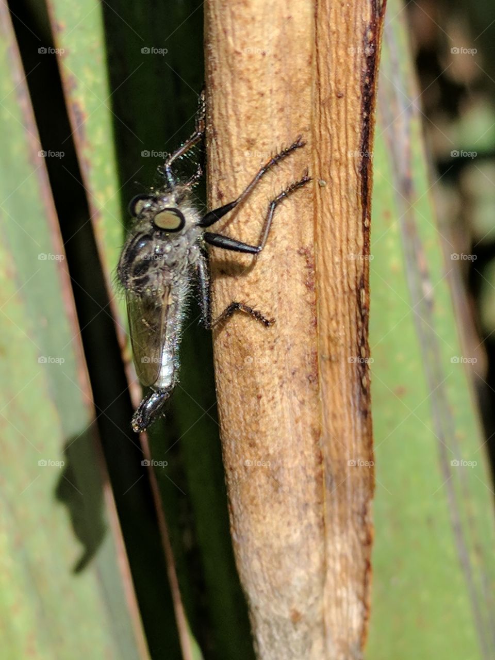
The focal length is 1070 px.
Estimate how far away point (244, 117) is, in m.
0.055
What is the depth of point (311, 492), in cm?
6.1
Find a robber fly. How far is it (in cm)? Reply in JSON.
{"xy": [175, 269], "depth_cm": 7.2}
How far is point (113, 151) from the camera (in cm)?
6.5
